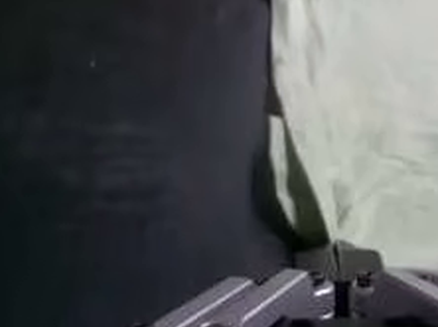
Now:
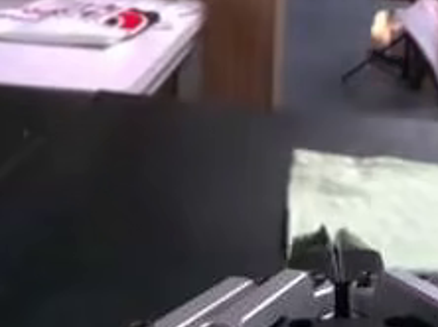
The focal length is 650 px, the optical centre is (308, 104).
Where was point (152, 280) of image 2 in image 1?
out of view
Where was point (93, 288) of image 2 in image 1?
out of view
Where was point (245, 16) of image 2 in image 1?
out of view
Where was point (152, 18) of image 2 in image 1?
out of view
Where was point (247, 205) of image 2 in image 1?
out of view
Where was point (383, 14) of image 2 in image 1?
out of view
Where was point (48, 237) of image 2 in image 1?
out of view
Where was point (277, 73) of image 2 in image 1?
out of view
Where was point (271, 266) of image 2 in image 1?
out of view
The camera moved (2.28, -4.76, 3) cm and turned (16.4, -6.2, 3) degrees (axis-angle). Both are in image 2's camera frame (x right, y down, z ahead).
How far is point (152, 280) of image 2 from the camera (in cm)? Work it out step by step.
Same point in image 1: out of view, so can't triangulate
Depth ≈ 34.6 cm
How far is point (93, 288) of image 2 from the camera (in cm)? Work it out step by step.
Same point in image 1: out of view, so can't triangulate
Depth ≈ 33.4 cm
